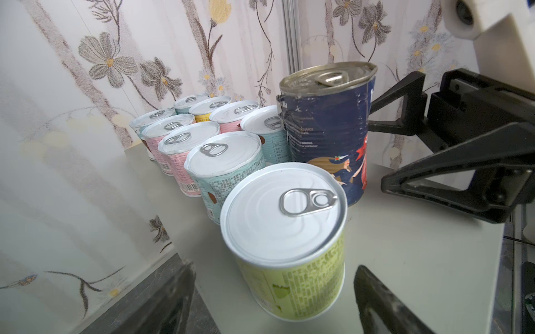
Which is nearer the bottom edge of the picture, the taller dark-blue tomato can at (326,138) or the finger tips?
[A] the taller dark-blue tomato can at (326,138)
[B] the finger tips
[B]

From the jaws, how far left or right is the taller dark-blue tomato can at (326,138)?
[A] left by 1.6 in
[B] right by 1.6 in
[B]

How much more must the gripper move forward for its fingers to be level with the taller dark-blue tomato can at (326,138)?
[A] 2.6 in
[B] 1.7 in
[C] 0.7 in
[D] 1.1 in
[A]

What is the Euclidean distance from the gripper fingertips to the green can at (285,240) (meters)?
0.018 m.

